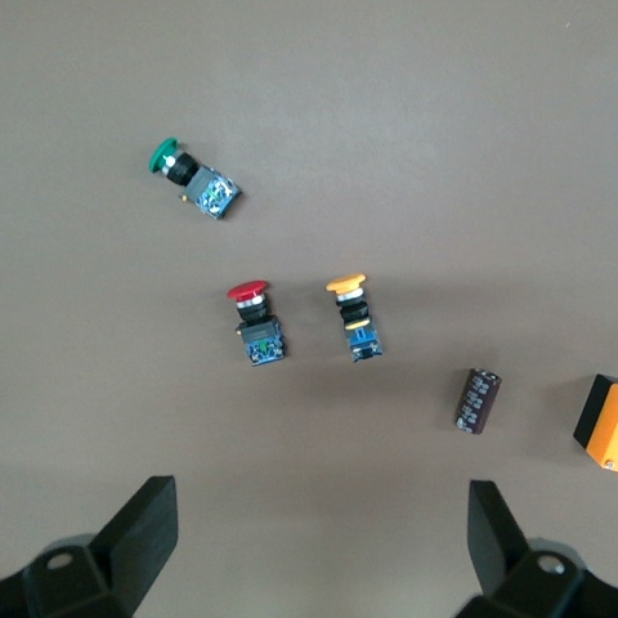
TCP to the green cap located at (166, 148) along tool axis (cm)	29.9
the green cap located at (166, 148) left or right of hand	left
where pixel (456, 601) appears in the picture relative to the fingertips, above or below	below
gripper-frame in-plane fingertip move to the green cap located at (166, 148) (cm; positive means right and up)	(-15.8, 17.1)
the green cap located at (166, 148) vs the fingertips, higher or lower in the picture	higher
